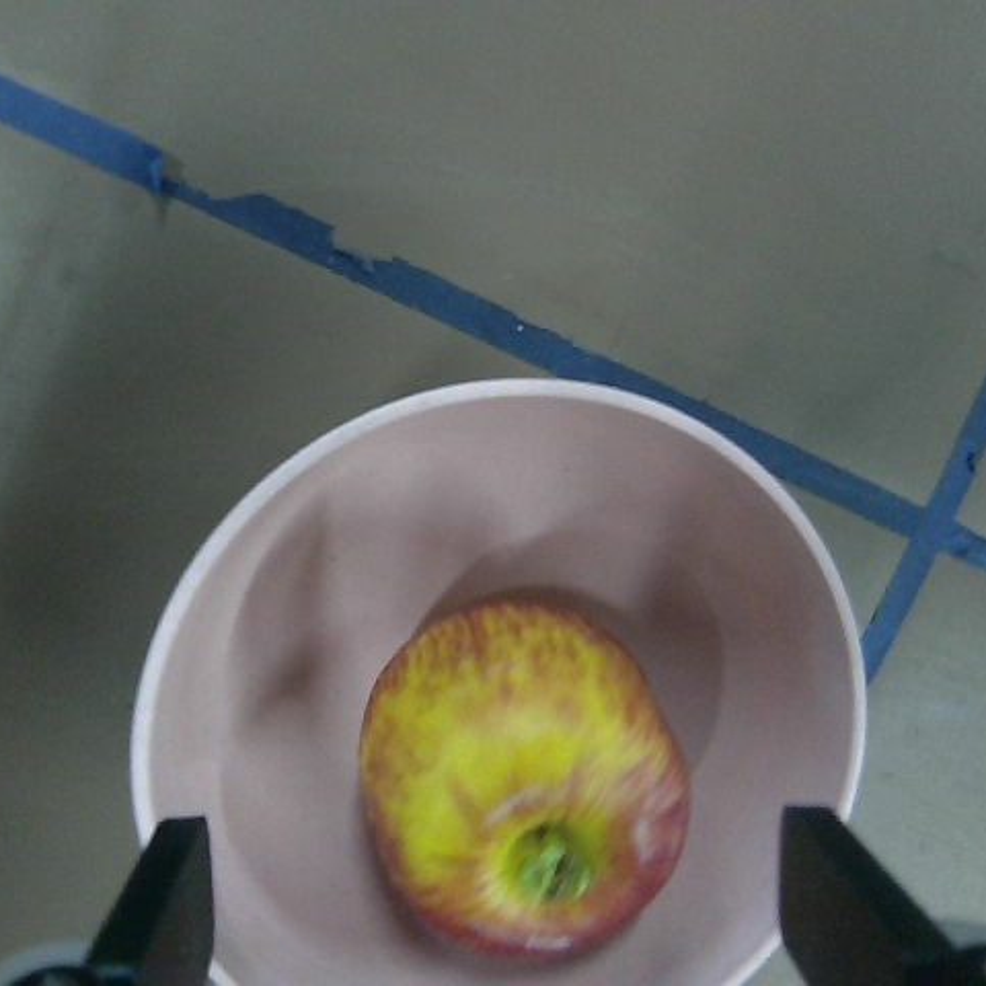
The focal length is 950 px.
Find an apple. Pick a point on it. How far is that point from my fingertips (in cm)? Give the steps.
Where the fingertips would meet: at (487, 837), depth ≈ 16.0 cm
Apple: at (524, 785), depth ≈ 19.5 cm
Forward = object depth − fingertip depth = 19.5 − 16.0 = 3.5 cm
Right of the fingertips ≈ 1.0 cm
Down from the fingertips ≈ 0.2 cm
Straight-line distance = √(forward² + right² + down²) = √(3.5² + 1.0² + 0.2²) = 3.6 cm
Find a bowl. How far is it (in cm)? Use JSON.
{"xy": [588, 494], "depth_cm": 24.3}
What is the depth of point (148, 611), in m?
0.24
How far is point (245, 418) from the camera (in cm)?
23.7
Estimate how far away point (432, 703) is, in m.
0.20
